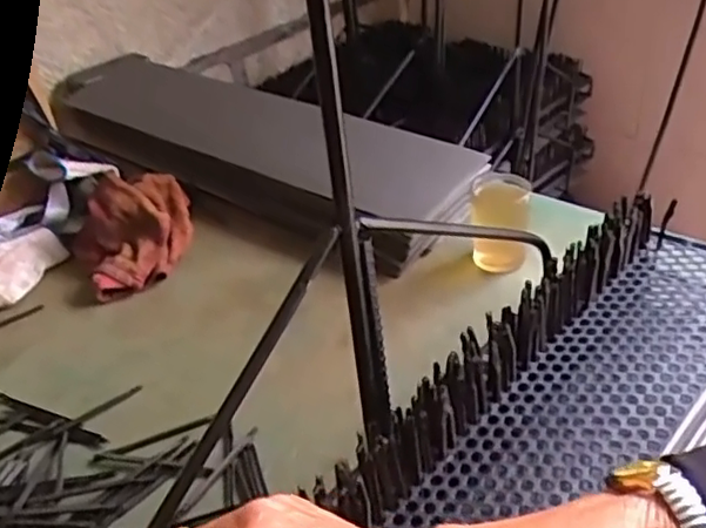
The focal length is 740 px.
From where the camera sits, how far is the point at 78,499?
1.794 ft

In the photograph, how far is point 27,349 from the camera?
0.708m

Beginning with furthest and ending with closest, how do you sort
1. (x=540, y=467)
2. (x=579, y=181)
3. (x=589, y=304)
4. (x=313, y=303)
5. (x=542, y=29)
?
(x=579, y=181) → (x=542, y=29) → (x=313, y=303) → (x=589, y=304) → (x=540, y=467)

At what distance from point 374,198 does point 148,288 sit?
0.942ft

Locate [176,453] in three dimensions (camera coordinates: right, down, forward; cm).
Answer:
(-13.8, 14.8, 57.6)

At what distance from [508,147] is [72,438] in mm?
911

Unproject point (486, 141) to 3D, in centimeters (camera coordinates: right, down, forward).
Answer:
(22.6, -20.7, 124.7)

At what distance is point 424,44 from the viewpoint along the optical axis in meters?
1.449

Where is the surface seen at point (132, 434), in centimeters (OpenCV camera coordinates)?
(-18.3, 14.1, 60.9)

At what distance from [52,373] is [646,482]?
0.536m

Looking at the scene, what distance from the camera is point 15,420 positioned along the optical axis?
0.636 meters

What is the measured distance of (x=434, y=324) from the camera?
0.685 metres

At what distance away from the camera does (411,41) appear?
57.12 inches

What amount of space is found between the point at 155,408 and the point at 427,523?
303 mm

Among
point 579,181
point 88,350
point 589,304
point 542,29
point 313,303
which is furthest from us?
point 579,181

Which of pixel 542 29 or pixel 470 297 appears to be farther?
pixel 542 29

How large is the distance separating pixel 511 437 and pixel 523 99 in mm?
943

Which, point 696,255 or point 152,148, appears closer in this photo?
point 696,255

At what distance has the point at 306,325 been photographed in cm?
74.0

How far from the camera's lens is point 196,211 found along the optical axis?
90.2cm

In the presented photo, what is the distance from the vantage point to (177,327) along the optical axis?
713mm

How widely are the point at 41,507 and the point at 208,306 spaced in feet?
0.835

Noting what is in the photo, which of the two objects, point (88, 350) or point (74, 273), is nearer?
point (88, 350)
